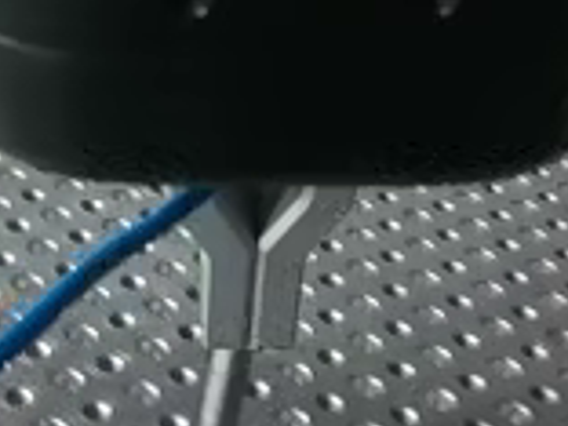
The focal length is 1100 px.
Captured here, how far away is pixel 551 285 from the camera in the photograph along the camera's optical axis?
36.8cm

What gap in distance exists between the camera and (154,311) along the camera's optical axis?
0.32 metres

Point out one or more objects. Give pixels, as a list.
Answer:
- forked clip (267, 260)

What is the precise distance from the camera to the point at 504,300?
1.162ft

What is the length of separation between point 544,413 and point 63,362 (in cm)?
13.1

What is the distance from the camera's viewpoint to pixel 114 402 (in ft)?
0.92

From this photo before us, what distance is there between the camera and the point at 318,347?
1.033 feet

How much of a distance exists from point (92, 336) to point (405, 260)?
4.45 inches

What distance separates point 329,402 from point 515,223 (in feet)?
0.43

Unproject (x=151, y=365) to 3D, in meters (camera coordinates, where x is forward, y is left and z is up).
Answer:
(0.294, 0.036, -0.041)

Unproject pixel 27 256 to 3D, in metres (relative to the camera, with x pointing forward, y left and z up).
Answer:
(0.328, 0.077, -0.013)

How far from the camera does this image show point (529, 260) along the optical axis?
380mm

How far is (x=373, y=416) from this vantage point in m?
0.29

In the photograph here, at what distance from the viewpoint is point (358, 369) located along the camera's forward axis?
12.22 inches
